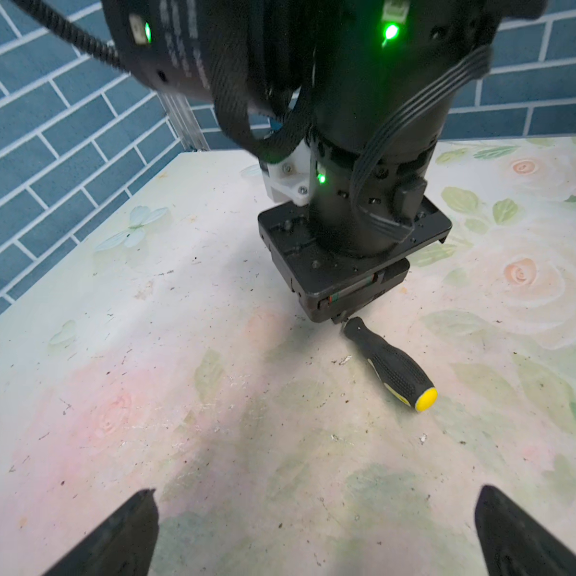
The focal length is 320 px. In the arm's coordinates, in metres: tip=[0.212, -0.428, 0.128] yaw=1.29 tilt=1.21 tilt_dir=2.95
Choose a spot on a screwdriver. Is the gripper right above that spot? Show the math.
Screwdriver: at (400, 375)
Going straight down, the gripper lands at: (362, 551)
Error right in the picture ≈ 0.037 m
Error up in the picture ≈ 0.085 m
Picture right, in the arm's axes = (cos(yaw), sin(yaw)) = (cos(1.29), sin(1.29)) = (0.277, 0.961)
Picture up, in the arm's axes = (-sin(yaw), cos(yaw)) = (-0.961, 0.277)
Move = error right * picture right + error up * picture up = 0.037 * (0.277, 0.961) + 0.085 * (-0.961, 0.277) = (-0.071, 0.059) m
Target = tip + move = (0.212, -0.428) + (-0.071, 0.059) = (0.141, -0.369) m
Length of the move = sqrt((-0.071)^2 + 0.059^2) = 0.092 m
Lined up (within 0.02 m)? 0.092 >= 0.02, so no
